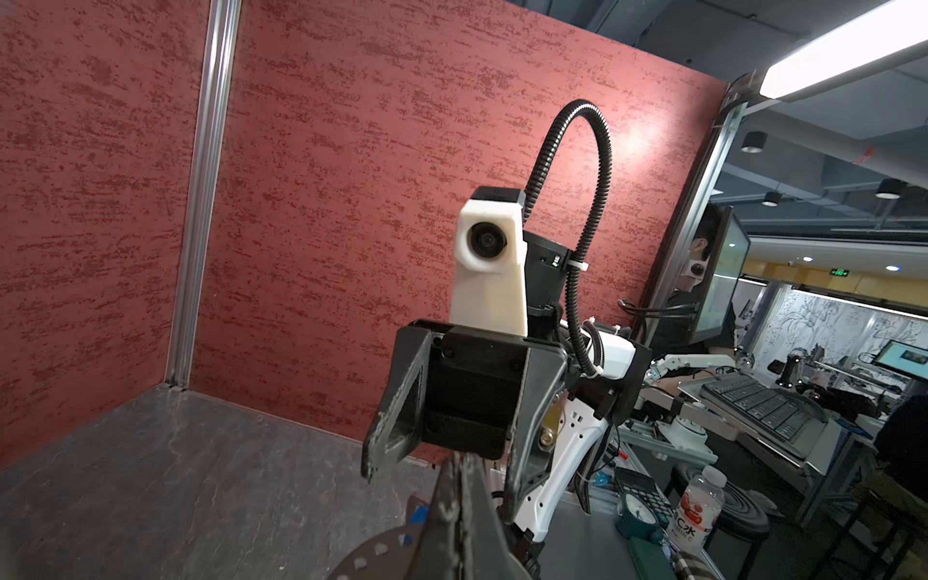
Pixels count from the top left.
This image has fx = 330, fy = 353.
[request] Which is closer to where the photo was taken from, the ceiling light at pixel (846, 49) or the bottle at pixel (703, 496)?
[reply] the ceiling light
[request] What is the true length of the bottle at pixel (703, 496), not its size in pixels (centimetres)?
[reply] 18.4 centimetres
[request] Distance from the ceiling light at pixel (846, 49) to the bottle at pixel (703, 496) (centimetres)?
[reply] 76.3 centimetres
